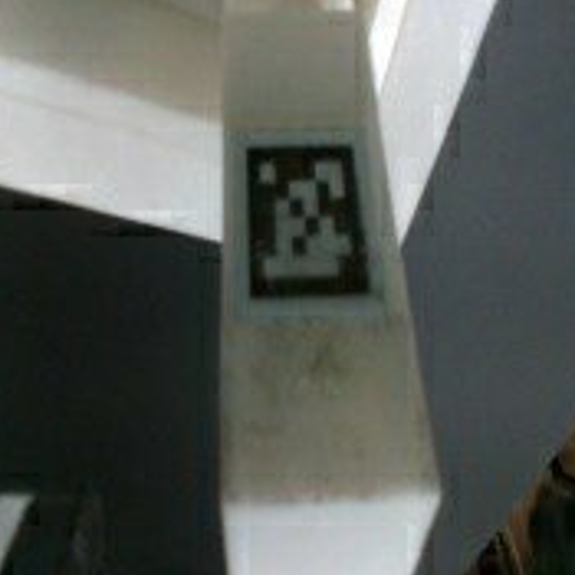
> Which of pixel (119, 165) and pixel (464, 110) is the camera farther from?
Pixel (464, 110).
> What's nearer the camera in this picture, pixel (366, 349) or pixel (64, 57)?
Pixel (366, 349).
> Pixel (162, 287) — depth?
21.0 cm.
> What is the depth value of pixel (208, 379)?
24.1 cm.
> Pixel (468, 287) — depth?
21.7 cm.
